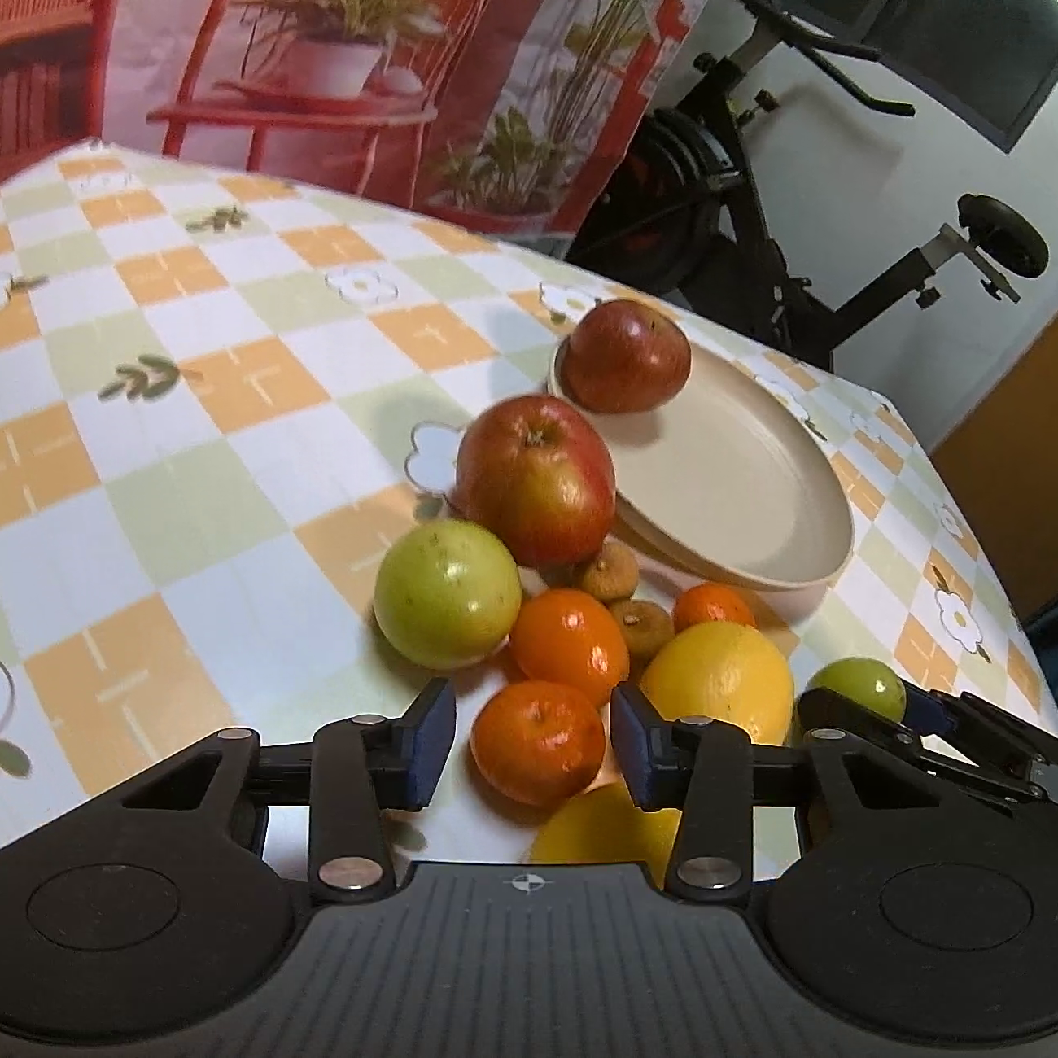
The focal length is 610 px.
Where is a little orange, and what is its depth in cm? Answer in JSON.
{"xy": [566, 637], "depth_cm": 19.2}
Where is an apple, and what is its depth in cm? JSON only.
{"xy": [535, 472], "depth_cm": 20.0}
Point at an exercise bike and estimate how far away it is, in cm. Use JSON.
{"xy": [653, 233], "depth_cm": 122.8}
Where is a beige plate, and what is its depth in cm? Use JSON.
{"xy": [725, 483], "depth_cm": 32.8}
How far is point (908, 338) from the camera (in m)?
1.178
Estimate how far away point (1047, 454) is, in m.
0.626
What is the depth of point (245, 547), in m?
0.199
